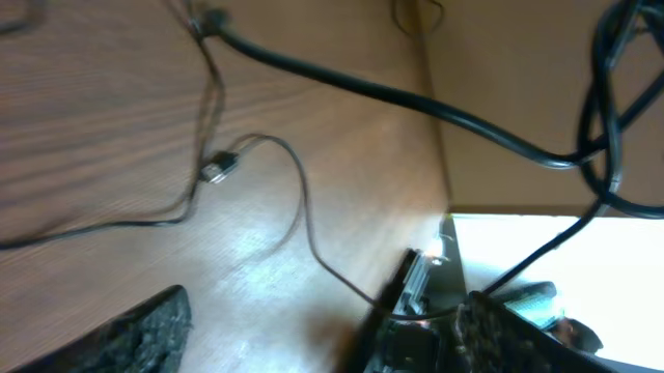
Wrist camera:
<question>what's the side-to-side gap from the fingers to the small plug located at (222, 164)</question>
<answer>91mm to the left</answer>
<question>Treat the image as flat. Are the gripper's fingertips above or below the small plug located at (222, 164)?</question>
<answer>below</answer>
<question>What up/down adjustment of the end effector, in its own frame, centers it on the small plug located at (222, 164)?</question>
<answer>33mm down</answer>
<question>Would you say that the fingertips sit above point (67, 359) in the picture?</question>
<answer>yes</answer>
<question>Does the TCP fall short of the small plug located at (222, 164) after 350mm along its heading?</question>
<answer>no</answer>
